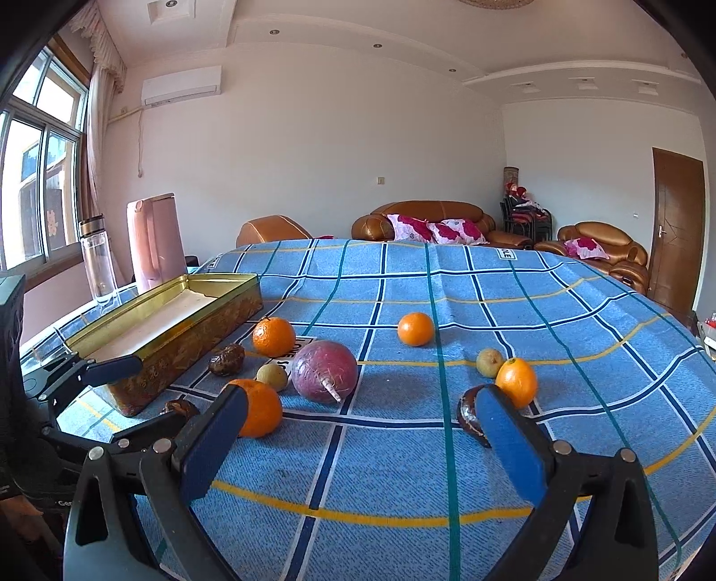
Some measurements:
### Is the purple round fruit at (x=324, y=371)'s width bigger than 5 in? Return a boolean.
False

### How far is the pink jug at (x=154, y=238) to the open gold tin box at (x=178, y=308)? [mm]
179 mm.

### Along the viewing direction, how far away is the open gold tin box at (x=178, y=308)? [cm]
40.7 cm.

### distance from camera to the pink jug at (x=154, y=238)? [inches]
17.2 in.

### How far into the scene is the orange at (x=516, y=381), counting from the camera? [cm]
17.8 cm.

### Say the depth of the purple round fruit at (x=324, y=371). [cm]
19.3 cm.

